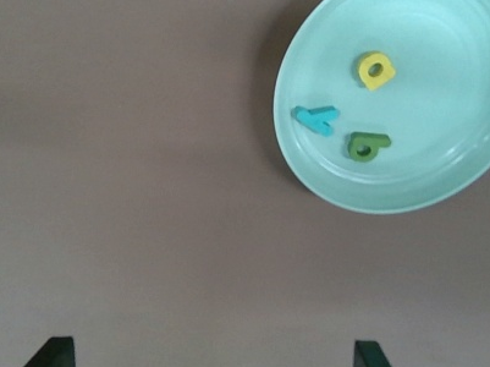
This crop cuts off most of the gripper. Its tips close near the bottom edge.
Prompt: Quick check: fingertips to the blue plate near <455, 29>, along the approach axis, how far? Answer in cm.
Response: 19.8

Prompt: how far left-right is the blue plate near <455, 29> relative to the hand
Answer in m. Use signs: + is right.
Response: 0.163

